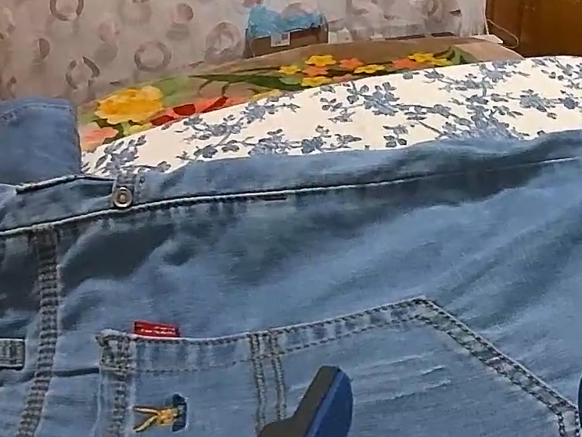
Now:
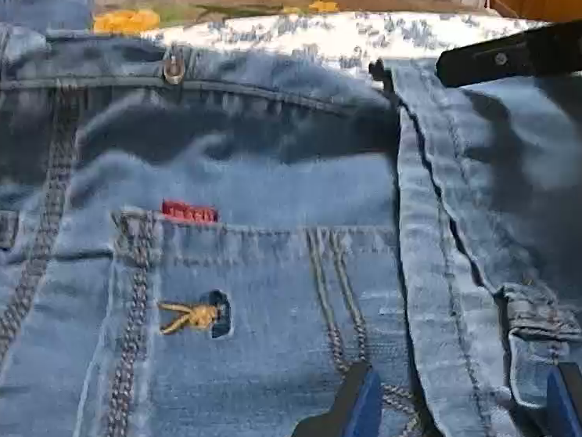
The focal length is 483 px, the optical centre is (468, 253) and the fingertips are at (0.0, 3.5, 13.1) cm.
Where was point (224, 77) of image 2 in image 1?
[165, 193]
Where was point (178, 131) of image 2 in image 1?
[139, 247]
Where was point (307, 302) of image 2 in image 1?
[246, 399]
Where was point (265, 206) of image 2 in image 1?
[219, 311]
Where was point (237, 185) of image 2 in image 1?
[194, 290]
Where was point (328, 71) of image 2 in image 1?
[266, 163]
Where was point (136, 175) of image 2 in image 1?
[111, 296]
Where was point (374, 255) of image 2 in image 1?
[305, 350]
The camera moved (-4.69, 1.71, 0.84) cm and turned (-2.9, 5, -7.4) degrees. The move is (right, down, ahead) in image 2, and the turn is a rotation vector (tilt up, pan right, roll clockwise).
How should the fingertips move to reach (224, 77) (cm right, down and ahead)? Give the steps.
Same point in image 1: (165, 193)
Lens distortion: too large to triangulate
Estimated depth ~ 15.5 cm
Right of the camera ~ -9.2 cm
Down from the camera ~ -6.6 cm
Offset = (right, down, depth) - fingertips = (-9.2, -6.6, 15.5) - (0.0, 3.5, 13.1) = (-9.2, -10.1, 2.4) cm
Would the fingertips close on that exact spot? no
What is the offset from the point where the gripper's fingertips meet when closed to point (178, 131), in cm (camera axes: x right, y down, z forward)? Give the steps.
Same point in image 1: (139, 247)
Lens distortion: too large to triangulate
Estimated depth ~ 14.7 cm
Right of the camera ~ -10.5 cm
Down from the camera ~ -4.4 cm
Offset = (right, down, depth) - fingertips = (-10.5, -4.4, 14.7) - (0.0, 3.5, 13.1) = (-10.5, -7.9, 1.6) cm
Would the fingertips close on that exact spot? no
